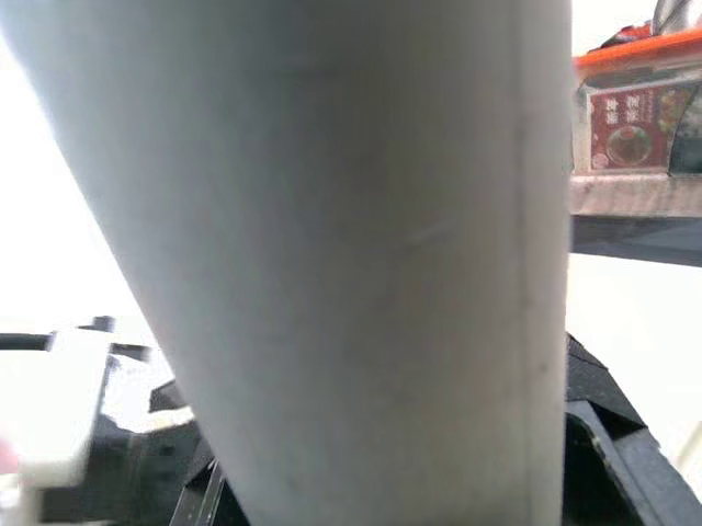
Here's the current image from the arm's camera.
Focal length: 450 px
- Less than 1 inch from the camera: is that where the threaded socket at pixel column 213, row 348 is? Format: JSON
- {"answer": null}
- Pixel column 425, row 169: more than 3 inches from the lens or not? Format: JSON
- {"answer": false}
